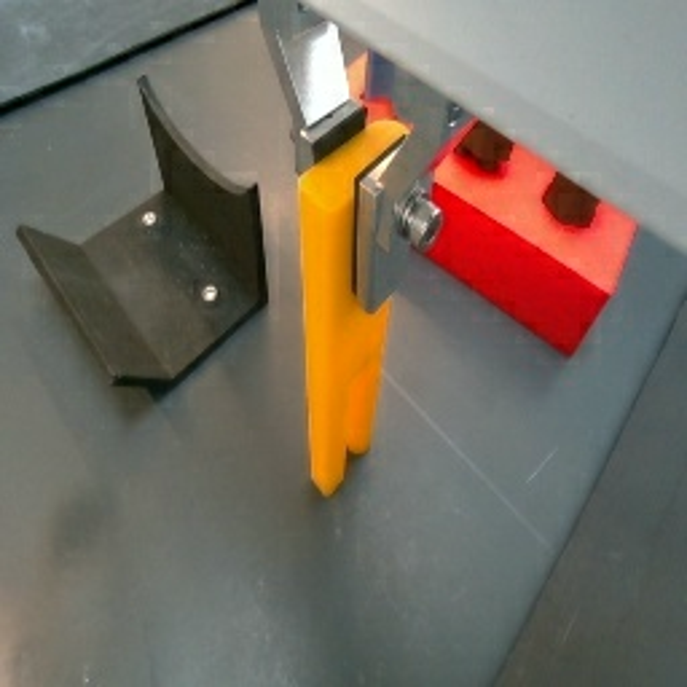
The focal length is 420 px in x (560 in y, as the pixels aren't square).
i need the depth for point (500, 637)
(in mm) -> 205mm
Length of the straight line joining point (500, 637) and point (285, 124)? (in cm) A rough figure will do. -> 34cm
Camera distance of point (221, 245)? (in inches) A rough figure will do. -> 12in
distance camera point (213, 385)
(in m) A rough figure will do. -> 0.26m
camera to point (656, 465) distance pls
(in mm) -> 221mm
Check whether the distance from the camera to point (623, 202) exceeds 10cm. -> no
